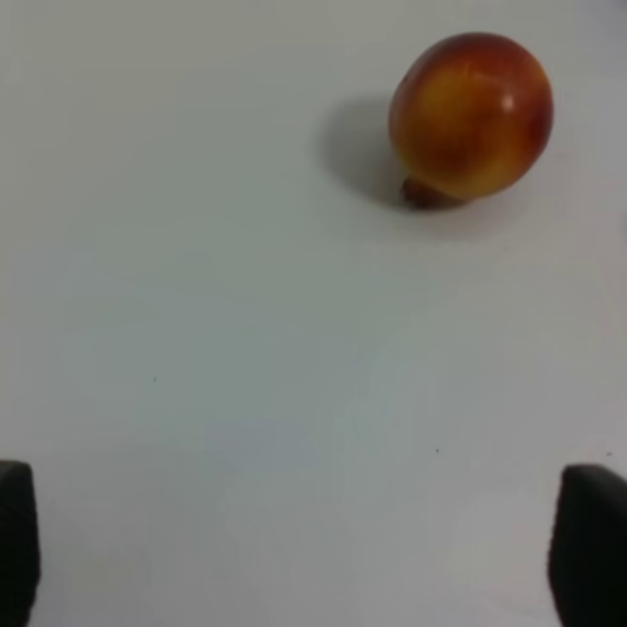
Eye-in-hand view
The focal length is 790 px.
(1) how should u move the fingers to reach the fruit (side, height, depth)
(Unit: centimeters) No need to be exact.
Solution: Right: 9 centimetres, up: 2 centimetres, forward: 26 centimetres
